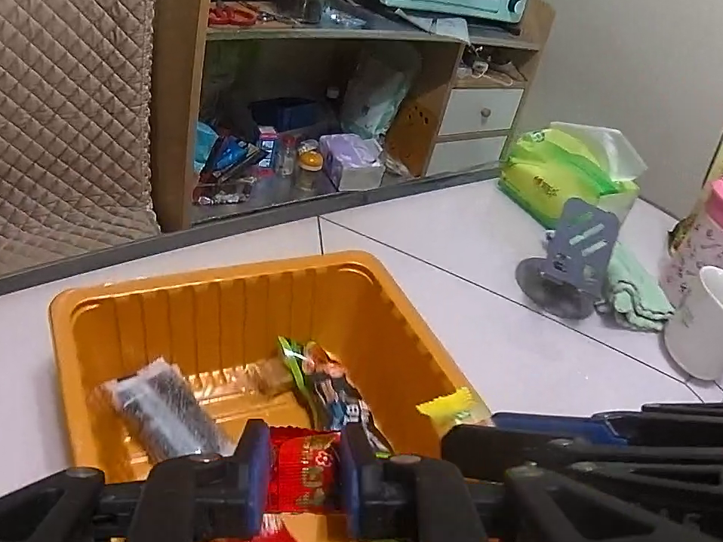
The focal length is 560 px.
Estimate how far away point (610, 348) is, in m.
0.463
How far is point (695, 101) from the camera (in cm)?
94.0
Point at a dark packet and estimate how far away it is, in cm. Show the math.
Location: (161, 404)
Edge pixels: (136, 440), (195, 398)
Span in the image = √((195 − 136)² + (440 − 398)²) = 72 px
Real span ≈ 4.2 cm
Distance = focal length × real span ÷ span in the image = 560 × 4.2 ÷ 72 = 32.7 cm
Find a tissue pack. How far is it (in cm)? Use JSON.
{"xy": [572, 170], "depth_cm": 55.6}
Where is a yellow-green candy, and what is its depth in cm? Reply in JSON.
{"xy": [447, 408], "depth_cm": 20.6}
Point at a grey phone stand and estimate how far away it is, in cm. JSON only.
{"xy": [576, 264], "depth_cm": 46.0}
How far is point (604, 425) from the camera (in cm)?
17.9
